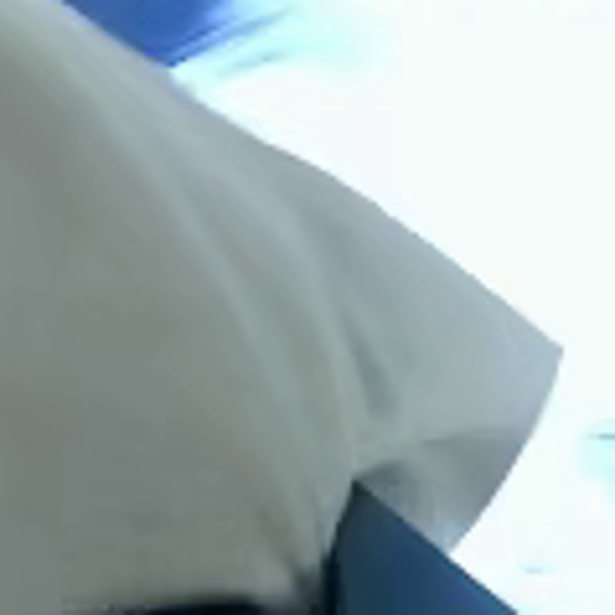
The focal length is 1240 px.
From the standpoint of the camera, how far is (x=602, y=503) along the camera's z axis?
0.536 m

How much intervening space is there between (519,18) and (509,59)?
0.022 metres

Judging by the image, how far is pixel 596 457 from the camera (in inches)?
21.22

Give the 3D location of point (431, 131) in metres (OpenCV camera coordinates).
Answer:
(0.055, -0.077, 0.548)

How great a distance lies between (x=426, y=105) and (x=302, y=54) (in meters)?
0.060

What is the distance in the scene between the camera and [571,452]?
0.536 m

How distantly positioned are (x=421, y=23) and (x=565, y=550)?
239 millimetres

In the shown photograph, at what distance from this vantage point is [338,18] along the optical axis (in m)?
0.547

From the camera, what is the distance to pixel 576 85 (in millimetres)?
571

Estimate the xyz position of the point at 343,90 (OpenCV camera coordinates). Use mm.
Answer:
(16, -95, 541)

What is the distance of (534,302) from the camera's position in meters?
0.545

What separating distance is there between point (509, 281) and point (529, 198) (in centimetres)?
4.0

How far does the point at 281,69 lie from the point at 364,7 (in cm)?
5.0

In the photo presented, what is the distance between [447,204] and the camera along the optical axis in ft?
1.782

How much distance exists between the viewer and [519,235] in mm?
548

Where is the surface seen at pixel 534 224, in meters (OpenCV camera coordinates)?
(0.100, -0.037, 0.551)

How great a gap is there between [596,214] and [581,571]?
15.7 centimetres

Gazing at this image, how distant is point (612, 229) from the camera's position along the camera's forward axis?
560 millimetres
